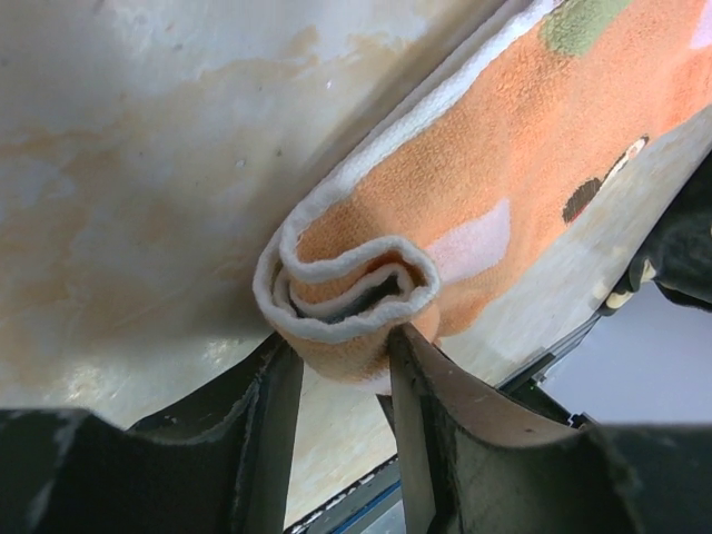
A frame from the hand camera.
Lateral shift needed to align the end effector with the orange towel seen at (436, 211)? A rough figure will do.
Right by 3 centimeters.
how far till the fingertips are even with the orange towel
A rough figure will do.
2 centimeters.
